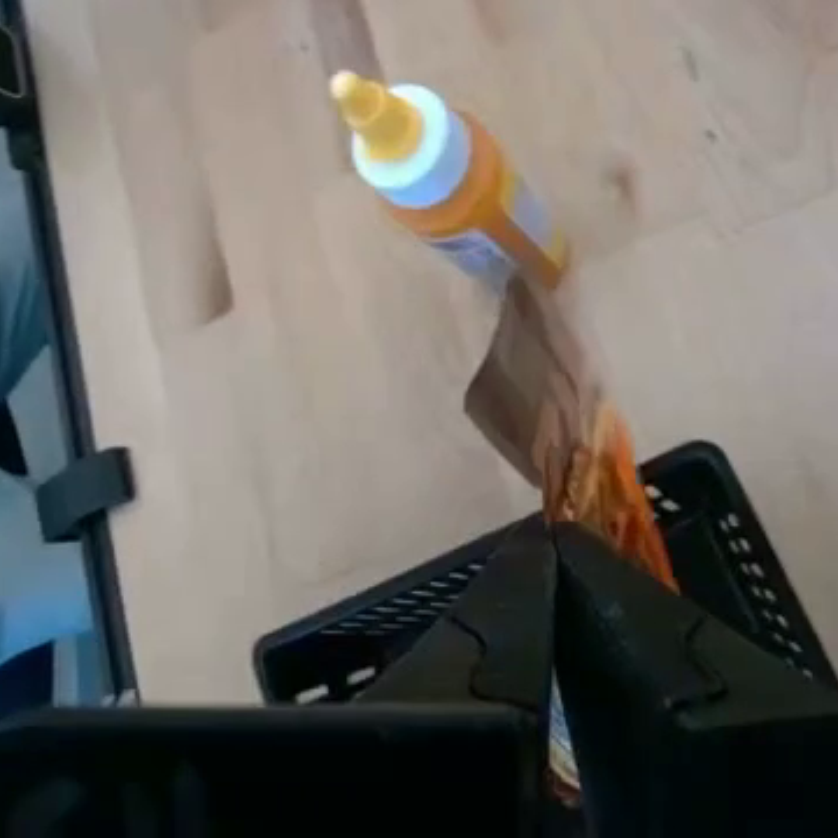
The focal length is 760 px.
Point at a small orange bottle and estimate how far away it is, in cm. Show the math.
Position in the image: (429, 159)
Edge pixels: (403, 222), (490, 135)
Apparent size = √((490 - 403)² + (222 - 135)²) = 123 px
Real size ≈ 3.2 cm
Distance = focal length × real size / apparent size = 760 × 3.2 / 123 = 19.8 cm
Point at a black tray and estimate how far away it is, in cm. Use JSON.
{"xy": [320, 659], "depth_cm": 24.1}
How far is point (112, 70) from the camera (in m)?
0.367
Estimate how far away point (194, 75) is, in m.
0.345
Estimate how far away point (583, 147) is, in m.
0.267
